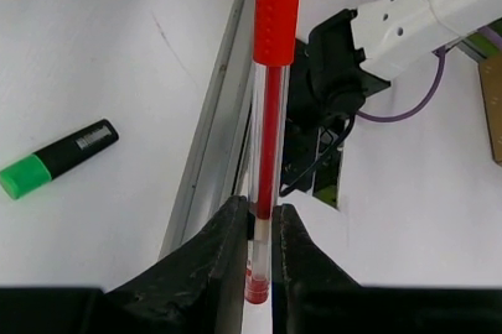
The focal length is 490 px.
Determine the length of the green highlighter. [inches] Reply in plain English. It comes to about 4.1 inches.
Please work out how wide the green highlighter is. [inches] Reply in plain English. That'd be about 1.0 inches.
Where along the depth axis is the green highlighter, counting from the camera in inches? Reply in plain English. Close to 15.6 inches.
